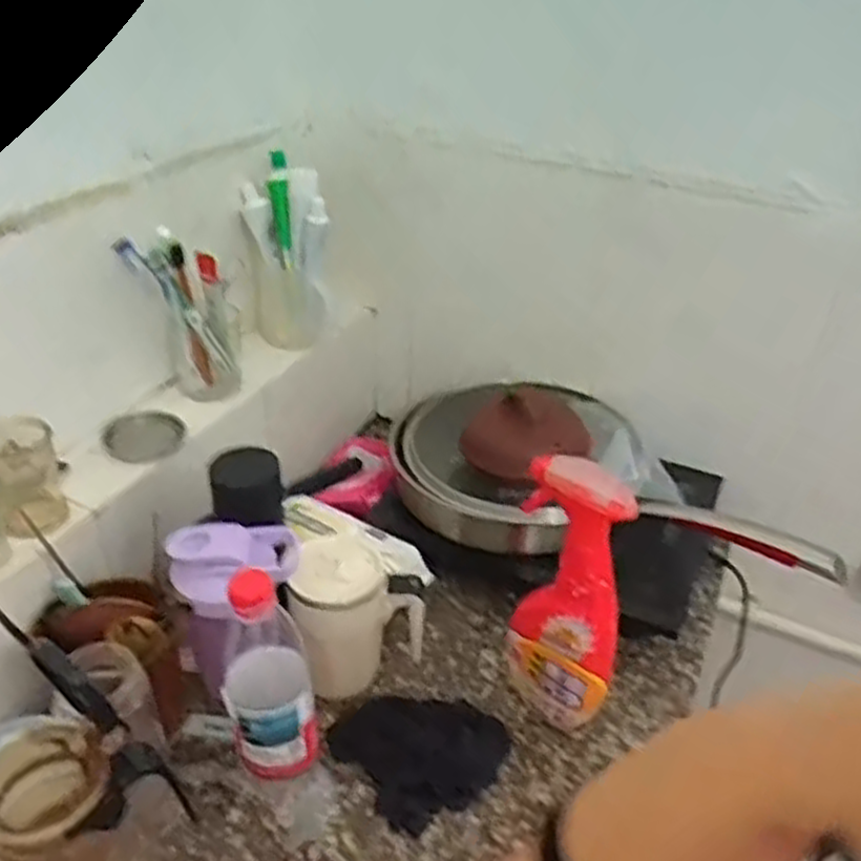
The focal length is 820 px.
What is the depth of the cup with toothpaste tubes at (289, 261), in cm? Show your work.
Edges: (274, 149), (304, 347)
Physical size ≈ 23.5 cm
Size in pixels = √((304 − 274)² + (347 − 149)²) = 200 px
Depth = focal length × physical size ÷ size in pixels = 820 × 23.5 ÷ 200 = 96.3 cm
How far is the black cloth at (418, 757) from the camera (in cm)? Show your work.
Edges: (378, 814), (496, 718)
Physical size ≈ 13.7 cm
Size in pixels = √((496 − 378)² + (814 − 718)²) = 152 px
Depth = focal length × physical size ÷ size in pixels = 820 × 13.7 ÷ 152 = 73.9 cm
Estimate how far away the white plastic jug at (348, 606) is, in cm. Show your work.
Edges: (341, 533), (341, 700)
Physical size ≈ 15.8 cm
Size in pixels = 700 − 533 = 167 px
Depth = focal length × physical size ÷ size in pixels = 820 × 15.8 ÷ 167 = 77.6 cm
